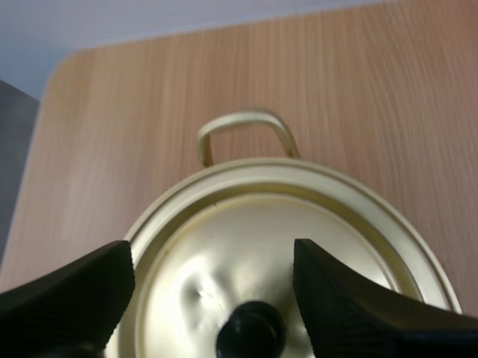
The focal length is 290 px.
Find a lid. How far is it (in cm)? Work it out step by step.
Pixel: (213, 242)
Endpoints: (128, 235), (417, 233)
Apparent size = √((417 - 128)² + (235 - 233)²) = 289 px
Physical size ≈ 14.7 cm
Depth = focal length × physical size / apparent size = 290 × 14.7 / 289 = 14.8 cm
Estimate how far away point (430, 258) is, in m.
0.130
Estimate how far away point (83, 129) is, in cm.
28.9
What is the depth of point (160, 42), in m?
0.297
